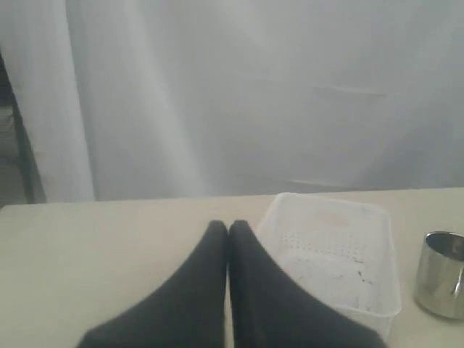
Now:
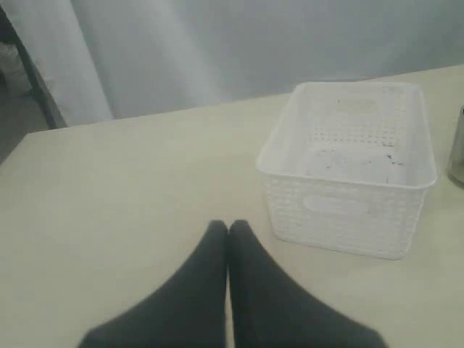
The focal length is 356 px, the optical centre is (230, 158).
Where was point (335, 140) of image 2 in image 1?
[310, 249]
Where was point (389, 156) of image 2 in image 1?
[360, 273]
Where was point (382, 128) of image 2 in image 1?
[354, 244]
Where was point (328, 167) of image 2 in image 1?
[301, 278]
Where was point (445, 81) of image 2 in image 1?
[411, 203]
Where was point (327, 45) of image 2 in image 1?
[306, 154]
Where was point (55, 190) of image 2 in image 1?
[22, 270]
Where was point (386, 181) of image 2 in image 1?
[357, 300]
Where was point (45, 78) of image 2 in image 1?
[35, 151]
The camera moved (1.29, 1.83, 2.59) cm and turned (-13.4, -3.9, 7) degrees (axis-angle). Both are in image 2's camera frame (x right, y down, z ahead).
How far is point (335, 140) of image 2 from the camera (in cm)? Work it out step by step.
In image 1: (310, 249)
Lens distortion: small
Corrected for the turn = (310, 249) rotated by (13.4, 3.9, -7) degrees = (339, 153)
Parallax in y = 153 - 140 = 13 px
Pixels from centre = 153 - 158 = -5 px
Depth = (focal length · move down - pixels from centre · move ahead) / parallax = (356 · 1.83 - (-5) · 2.59) / 13 = (651.48 - (-12.95)) / 13 = 664.43 / 13 = 51.1 cm
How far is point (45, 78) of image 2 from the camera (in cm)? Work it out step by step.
In image 1: (35, 151)
Lens distortion: small
Corrected for the turn = (35, 151) rotated by (13.4, 3.9, -7) degrees = (57, 90)
Parallax in x = 57 - 45 = 12 px
Pixels from centre = 57 - 230 = -173 px
Depth = (focal length · move right - pixels from centre · move ahead) / parallax = (356 · 1.29 - (-173) · 2.59) / 12 = (459.24 - (-448.07)) / 12 = 907.31 / 12 = 75.6 cm
